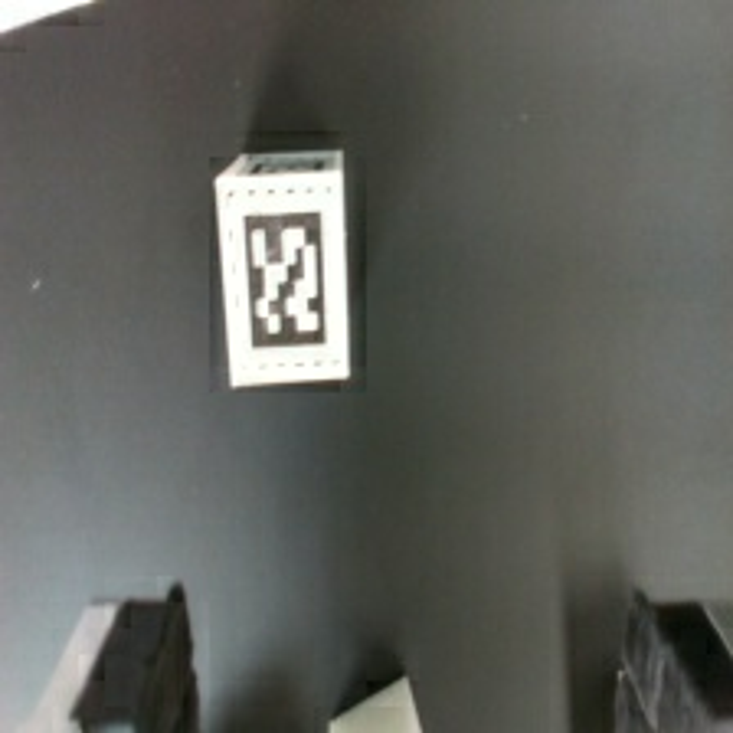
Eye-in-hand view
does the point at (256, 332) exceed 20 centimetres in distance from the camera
No
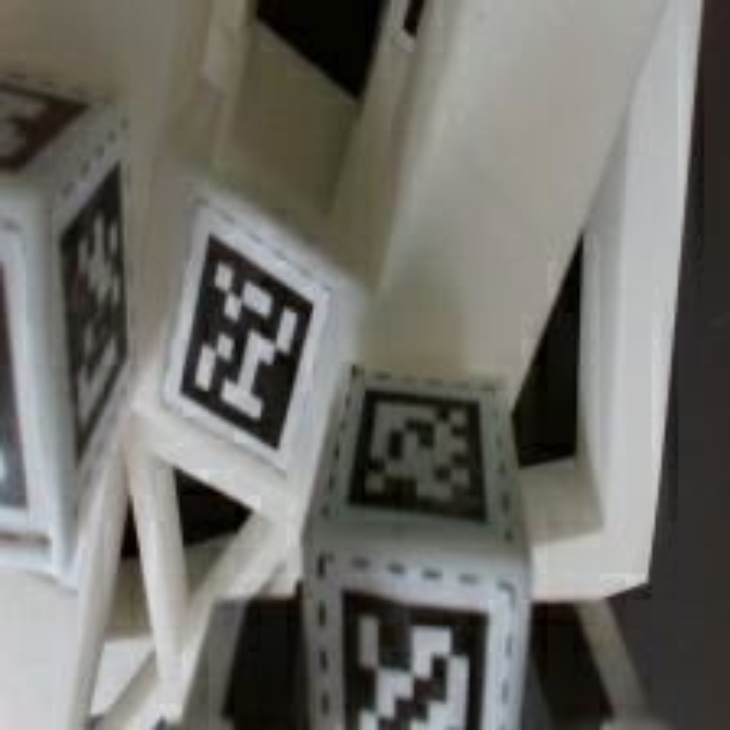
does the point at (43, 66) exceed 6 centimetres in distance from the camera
Yes
